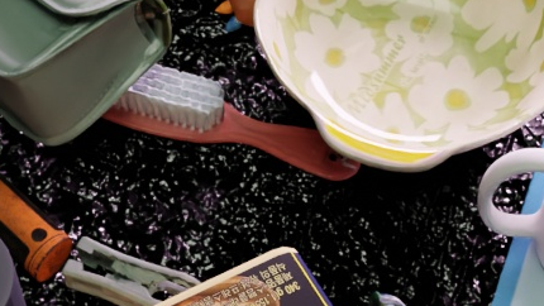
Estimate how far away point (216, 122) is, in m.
0.676
